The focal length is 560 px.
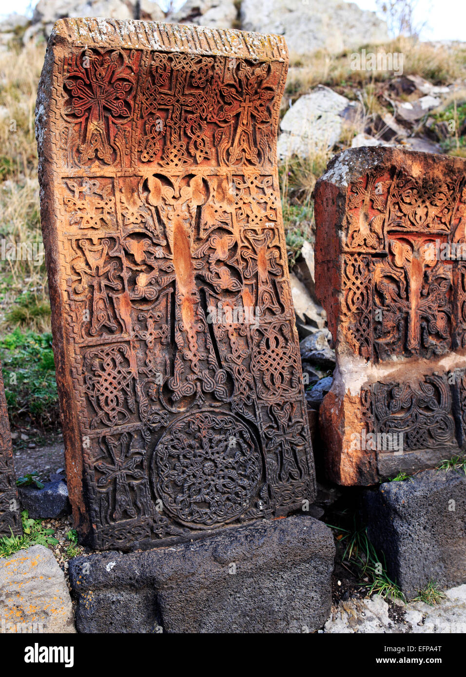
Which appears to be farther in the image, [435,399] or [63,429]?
[435,399]

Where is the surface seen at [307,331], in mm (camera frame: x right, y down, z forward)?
(592, -52, 4418)

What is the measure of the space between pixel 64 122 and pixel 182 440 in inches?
58.8

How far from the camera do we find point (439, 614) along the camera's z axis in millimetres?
2697

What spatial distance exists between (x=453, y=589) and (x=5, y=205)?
18.0ft

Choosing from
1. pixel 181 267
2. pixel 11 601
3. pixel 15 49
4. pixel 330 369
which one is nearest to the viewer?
pixel 11 601

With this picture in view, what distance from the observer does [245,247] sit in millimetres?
2750

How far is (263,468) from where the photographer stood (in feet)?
8.96

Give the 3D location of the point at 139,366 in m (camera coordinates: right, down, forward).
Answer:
(-0.43, 0.13, 2.53)

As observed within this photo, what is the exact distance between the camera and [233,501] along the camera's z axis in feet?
8.70

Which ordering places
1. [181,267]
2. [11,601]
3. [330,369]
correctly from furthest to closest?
1. [330,369]
2. [181,267]
3. [11,601]

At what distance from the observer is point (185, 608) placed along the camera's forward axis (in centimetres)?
236

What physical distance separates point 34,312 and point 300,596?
3476 millimetres

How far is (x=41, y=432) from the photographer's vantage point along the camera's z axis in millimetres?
3902

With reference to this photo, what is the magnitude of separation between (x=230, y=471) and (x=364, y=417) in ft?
2.46

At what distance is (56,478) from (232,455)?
2.87 ft

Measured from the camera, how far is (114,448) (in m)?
2.44

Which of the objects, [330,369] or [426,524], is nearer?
[426,524]

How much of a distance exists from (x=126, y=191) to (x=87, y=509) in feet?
4.65

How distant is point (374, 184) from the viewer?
2775mm

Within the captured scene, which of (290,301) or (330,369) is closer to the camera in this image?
(290,301)

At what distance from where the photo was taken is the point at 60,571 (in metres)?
2.25

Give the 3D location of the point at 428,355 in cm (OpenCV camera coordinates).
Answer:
(107, 9, 305)
